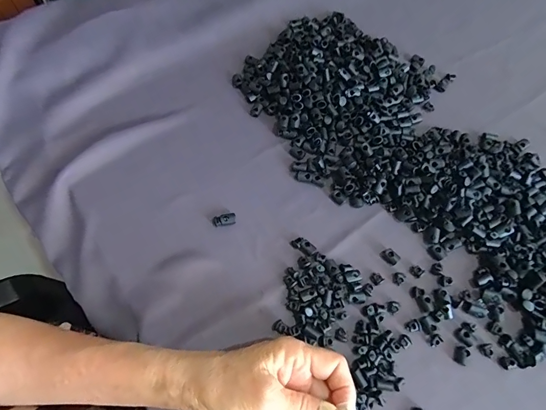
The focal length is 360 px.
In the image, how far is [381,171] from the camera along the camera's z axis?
1.176ft

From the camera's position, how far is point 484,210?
348mm

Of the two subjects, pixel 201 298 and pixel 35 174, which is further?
pixel 35 174

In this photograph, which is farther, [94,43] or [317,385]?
[94,43]

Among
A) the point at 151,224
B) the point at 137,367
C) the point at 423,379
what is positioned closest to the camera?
the point at 137,367

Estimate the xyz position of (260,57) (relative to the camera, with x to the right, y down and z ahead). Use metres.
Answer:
(-0.015, -0.175, 0.430)

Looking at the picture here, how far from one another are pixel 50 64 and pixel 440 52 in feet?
1.502

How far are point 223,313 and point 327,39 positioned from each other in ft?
1.091

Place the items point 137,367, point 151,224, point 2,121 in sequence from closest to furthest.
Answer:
point 137,367
point 151,224
point 2,121

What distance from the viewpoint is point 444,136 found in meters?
0.389

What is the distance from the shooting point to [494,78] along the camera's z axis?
0.437m

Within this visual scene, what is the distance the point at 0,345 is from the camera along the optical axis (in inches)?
10.25

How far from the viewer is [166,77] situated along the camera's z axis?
0.416 metres

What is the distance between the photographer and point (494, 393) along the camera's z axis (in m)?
0.295

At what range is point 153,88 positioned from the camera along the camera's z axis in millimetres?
408

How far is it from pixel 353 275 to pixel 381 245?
4.2cm

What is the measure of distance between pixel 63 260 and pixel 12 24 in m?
0.290

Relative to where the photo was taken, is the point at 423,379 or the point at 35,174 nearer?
the point at 423,379

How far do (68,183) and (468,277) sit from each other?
0.394m

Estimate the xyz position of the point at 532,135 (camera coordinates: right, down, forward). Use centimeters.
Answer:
(28.7, -7.7, 40.0)

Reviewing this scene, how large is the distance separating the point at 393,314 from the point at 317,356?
0.312 feet

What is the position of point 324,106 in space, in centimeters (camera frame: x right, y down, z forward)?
(5.4, -10.5, 38.5)

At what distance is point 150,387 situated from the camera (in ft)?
0.834
